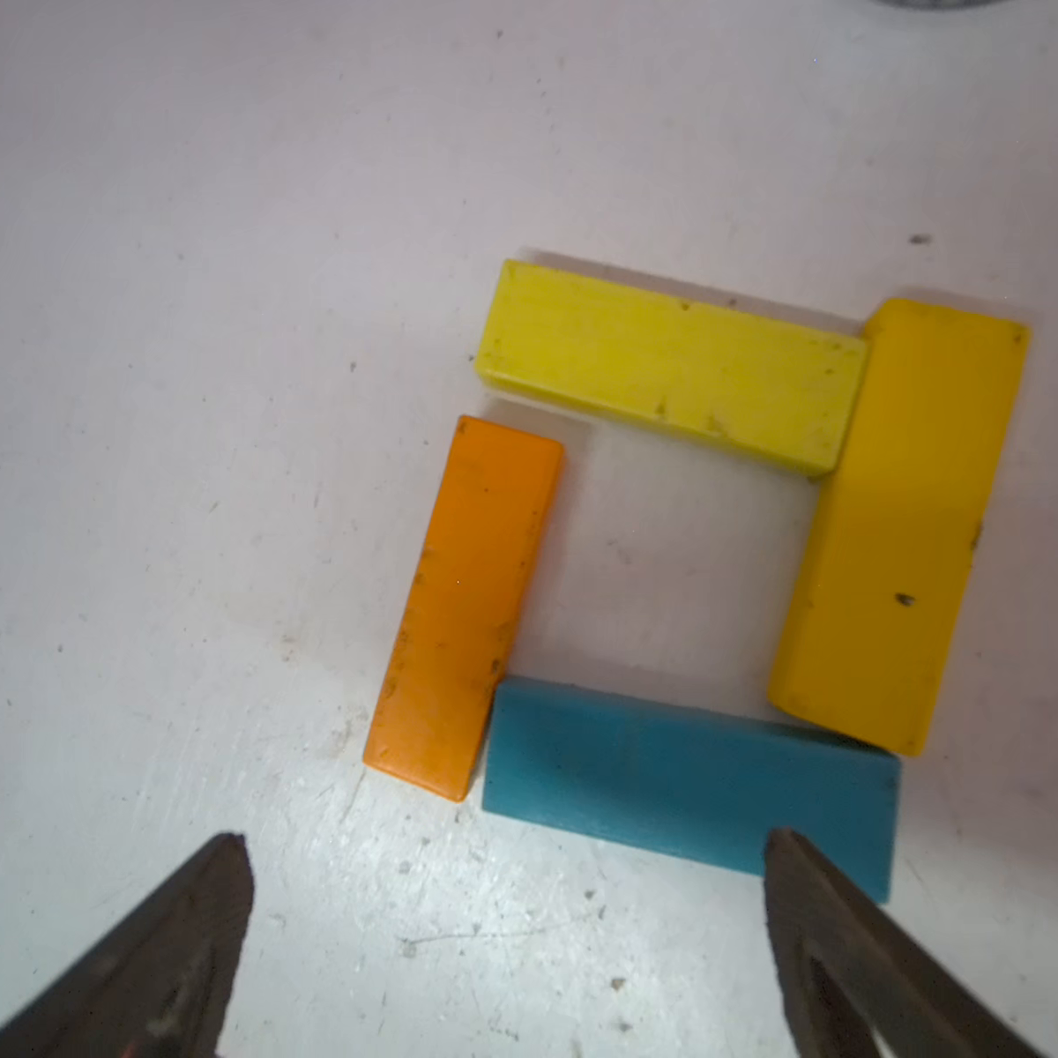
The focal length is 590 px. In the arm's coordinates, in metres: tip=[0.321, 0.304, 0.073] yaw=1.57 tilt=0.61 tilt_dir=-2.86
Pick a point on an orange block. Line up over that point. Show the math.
Orange block: at (502, 465)
Where the gripper would land: (563, 780)
Error right in the image: about -0.015 m
Error up in the image: about 0.071 m
Image right, in the arm's axes = (cos(yaw), sin(yaw)) = (cos(1.57), sin(1.57)) = (0.001, 1.000)
Image up, in the arm's axes = (-sin(yaw), cos(yaw)) = (-1.000, 0.001)
Move = error right * image right + error up * image up = -0.015 * (0.001, 1.000) + 0.071 * (-1.000, 0.001) = (-0.071, -0.015) m
Goal = tip + move = (0.321, 0.304) + (-0.071, -0.015) = (0.250, 0.289) m
Distance to move = sqrt((-0.071)^2 + (-0.015)^2) = 0.073 m
Lined up before moving (within 0.02 m)? 0.073 >= 0.02, so no
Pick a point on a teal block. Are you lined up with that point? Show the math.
Teal block: at (637, 773)
Where the gripper would land: (563, 780)
Error right in the image: about 0.017 m
Error up in the image: about 0.002 m
Image right, in the arm's axes = (cos(yaw), sin(yaw)) = (cos(1.57), sin(1.57)) = (0.001, 1.000)
Image up, in the arm's axes = (-sin(yaw), cos(yaw)) = (-1.000, 0.001)
Move = error right * image right + error up * image up = 0.017 * (0.001, 1.000) + 0.002 * (-1.000, 0.001) = (-0.002, 0.017) m
Goal = tip + move = (0.321, 0.304) + (-0.002, 0.017) = (0.319, 0.321) m
Distance to move = sqrt((-0.002)^2 + 0.017^2) = 0.017 m
Lined up (within 0.02 m)? 0.017 < 0.02, so yes
